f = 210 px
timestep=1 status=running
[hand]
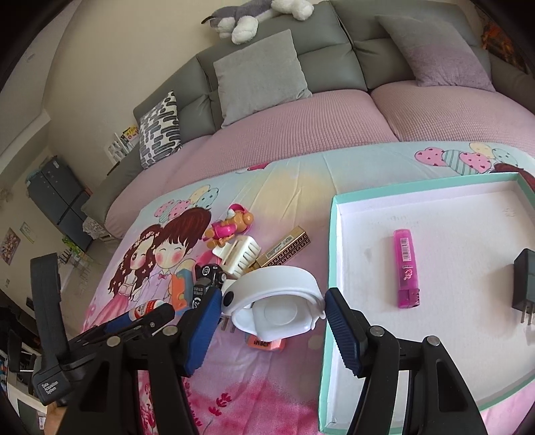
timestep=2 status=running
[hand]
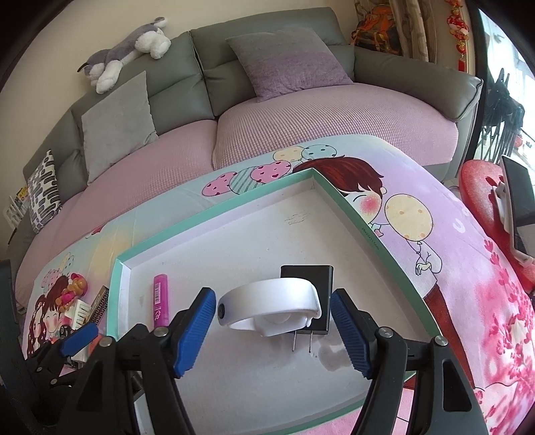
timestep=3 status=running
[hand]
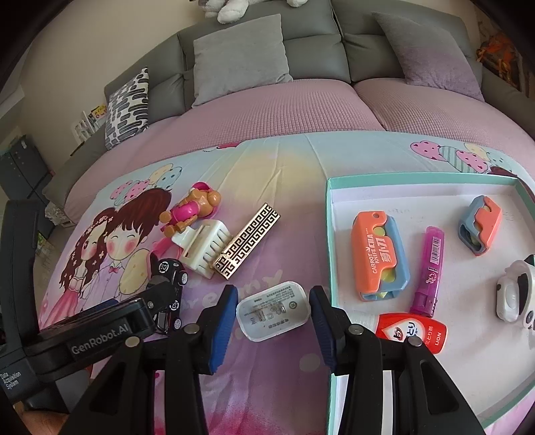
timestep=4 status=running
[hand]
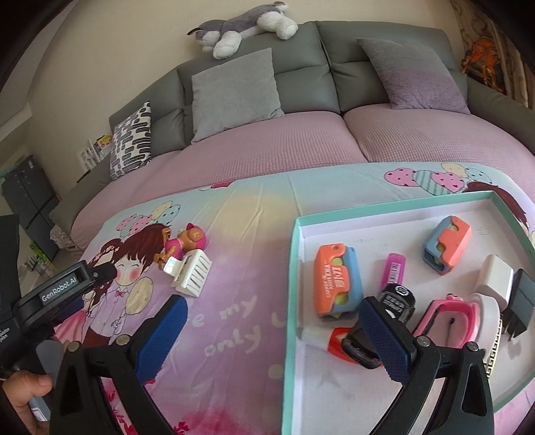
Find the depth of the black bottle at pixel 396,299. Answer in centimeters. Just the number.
11.7
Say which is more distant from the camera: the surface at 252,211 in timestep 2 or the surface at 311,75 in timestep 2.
surface at 311,75 in timestep 2
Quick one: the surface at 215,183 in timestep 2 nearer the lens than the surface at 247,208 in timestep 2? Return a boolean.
false
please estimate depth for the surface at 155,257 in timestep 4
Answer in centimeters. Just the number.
24.1
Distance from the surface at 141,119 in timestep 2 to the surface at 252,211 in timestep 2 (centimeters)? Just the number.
76.4
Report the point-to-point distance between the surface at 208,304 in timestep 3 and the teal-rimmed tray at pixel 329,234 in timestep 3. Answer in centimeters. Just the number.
12.1
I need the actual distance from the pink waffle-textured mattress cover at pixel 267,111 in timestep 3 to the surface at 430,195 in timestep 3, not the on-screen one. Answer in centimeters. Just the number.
40.3
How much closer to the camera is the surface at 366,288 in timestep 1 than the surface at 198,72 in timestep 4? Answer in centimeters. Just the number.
60.9
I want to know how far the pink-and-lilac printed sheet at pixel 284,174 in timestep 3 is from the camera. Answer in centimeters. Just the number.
24.7
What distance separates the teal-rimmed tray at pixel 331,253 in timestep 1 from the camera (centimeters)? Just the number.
18.5
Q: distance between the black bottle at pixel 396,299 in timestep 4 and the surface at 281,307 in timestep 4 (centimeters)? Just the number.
10.8
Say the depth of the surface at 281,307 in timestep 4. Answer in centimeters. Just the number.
19.1
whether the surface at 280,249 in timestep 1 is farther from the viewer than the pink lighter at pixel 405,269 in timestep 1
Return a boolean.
true
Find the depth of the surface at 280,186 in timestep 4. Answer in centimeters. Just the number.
33.4
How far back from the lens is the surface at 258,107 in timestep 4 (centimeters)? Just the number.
68.4
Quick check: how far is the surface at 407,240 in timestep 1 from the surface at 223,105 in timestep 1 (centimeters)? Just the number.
89.0
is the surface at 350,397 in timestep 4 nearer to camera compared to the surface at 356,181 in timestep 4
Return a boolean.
true
